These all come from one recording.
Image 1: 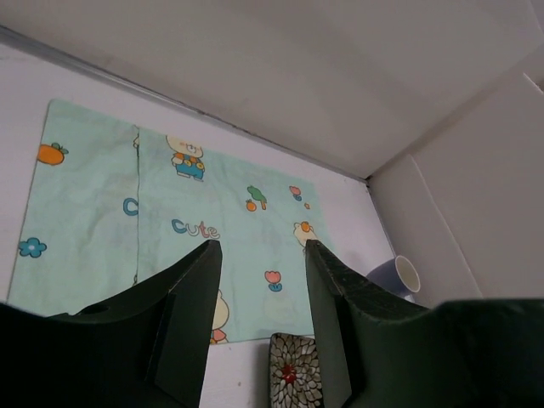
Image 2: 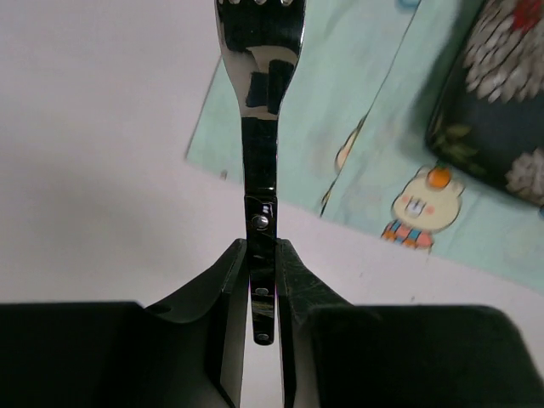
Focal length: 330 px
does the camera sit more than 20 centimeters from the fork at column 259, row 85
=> no
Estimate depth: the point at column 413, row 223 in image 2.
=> 32.6 centimeters
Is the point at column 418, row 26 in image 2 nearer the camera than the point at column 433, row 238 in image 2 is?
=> yes
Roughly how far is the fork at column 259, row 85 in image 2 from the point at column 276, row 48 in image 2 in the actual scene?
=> 1.1 centimeters
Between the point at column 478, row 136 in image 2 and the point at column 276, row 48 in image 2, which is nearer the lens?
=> the point at column 276, row 48 in image 2
